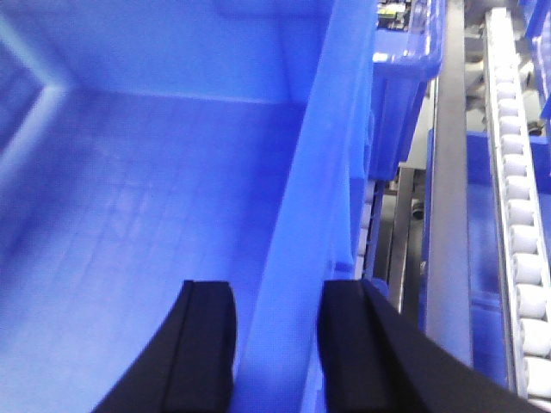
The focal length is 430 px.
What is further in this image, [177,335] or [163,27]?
[163,27]

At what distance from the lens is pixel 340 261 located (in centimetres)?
23.5

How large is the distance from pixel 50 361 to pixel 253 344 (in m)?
0.217

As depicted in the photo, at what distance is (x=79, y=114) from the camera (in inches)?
14.97

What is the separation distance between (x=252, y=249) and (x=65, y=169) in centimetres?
17.6

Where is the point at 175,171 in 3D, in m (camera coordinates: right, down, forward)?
(-0.077, -0.015, 0.336)

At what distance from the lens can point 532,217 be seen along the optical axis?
441 millimetres

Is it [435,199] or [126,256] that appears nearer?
[126,256]

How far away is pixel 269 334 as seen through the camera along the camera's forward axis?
4.48 inches

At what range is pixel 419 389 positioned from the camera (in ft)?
0.217

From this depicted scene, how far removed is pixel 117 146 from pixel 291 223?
0.857 ft

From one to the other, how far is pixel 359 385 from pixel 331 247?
0.057 m

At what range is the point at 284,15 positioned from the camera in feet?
0.914

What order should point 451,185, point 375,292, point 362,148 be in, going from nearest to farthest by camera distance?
point 375,292
point 362,148
point 451,185

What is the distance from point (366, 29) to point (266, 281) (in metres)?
0.140

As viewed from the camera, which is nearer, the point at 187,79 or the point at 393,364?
the point at 393,364

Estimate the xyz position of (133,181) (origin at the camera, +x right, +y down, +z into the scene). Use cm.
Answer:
(-11.0, -0.7, 33.8)

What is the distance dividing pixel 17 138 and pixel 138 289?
18.9cm

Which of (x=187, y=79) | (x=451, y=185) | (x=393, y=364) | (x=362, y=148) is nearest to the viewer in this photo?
(x=393, y=364)

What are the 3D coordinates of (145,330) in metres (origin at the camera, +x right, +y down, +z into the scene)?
(-0.080, 0.088, 0.268)

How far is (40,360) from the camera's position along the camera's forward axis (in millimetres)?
270

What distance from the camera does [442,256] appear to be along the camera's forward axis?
0.371m

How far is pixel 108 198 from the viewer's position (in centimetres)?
33.2
